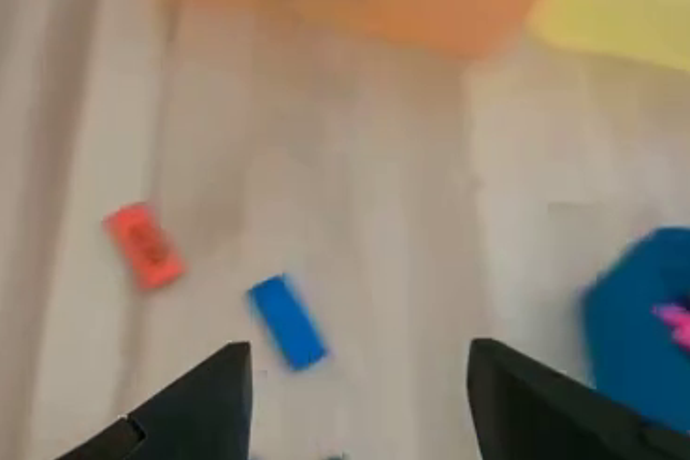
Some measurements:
To put the red eraser located at (143, 244) where the blue eraser located at (288, 322) is, should it go right or left in the photo?
right

Relative to where the blue eraser located at (288, 322) is in the frame, is the red eraser located at (143, 244) up or down?
up

